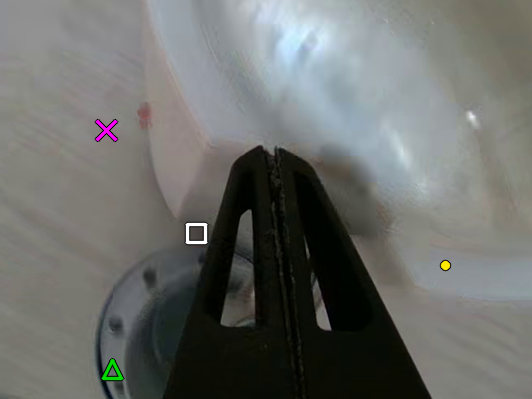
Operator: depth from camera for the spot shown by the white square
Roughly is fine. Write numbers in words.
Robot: three hundred sixty-four millimetres
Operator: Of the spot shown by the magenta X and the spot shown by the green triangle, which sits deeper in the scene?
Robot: the spot shown by the magenta X
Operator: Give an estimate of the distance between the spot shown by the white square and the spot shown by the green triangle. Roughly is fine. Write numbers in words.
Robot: one hundred six millimetres
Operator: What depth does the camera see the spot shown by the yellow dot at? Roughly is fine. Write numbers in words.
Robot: one hundred forty-five millimetres
